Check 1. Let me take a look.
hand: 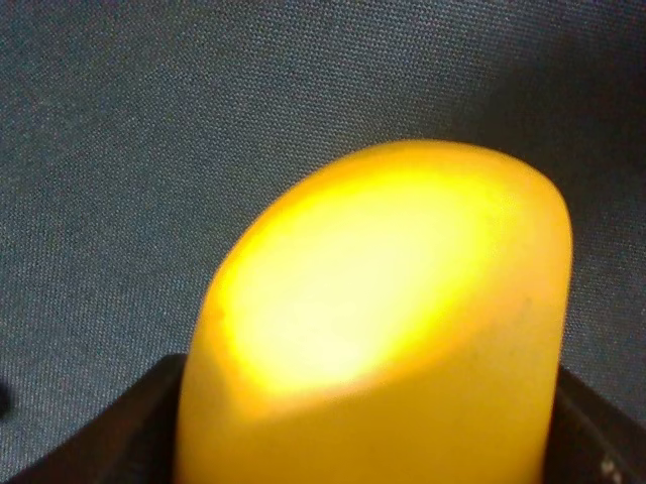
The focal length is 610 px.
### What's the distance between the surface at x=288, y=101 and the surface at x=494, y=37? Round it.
8 centimeters

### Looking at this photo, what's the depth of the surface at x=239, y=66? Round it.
24 centimeters

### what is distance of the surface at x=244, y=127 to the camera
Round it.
25 centimeters

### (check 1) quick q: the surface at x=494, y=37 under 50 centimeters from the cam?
Yes

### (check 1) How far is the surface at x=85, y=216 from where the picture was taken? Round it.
26 centimeters

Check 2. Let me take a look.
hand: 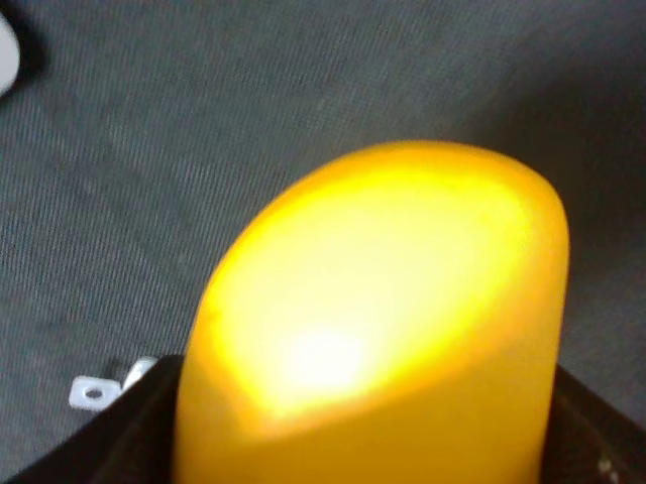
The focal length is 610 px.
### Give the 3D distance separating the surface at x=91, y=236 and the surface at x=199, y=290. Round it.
5 centimeters

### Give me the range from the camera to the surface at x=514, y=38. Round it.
22 centimeters

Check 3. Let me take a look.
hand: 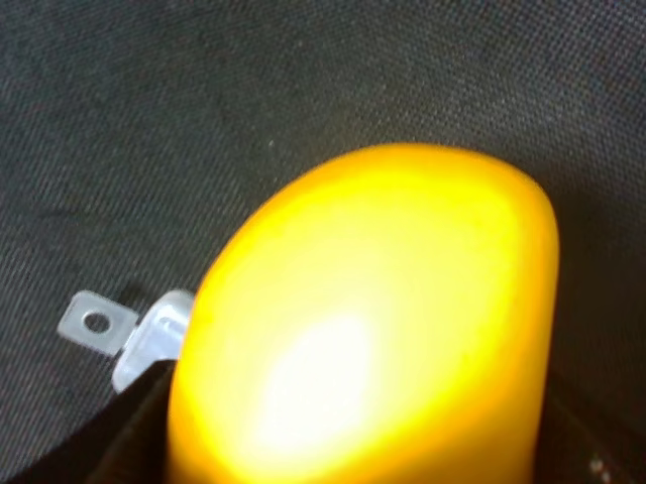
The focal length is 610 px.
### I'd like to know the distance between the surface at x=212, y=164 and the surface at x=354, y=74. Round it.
5 centimeters

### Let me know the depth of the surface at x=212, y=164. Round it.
19 centimeters

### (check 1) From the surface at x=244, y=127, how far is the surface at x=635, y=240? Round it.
18 centimeters

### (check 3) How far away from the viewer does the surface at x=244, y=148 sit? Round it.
19 centimeters

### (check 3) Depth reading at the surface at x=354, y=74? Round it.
18 centimeters

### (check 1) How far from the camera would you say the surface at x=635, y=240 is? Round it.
27 centimeters

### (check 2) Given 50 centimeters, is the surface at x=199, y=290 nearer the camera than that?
Yes

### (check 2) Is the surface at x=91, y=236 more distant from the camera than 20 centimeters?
Yes

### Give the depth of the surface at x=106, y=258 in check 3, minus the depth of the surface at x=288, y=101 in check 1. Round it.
-5 centimeters

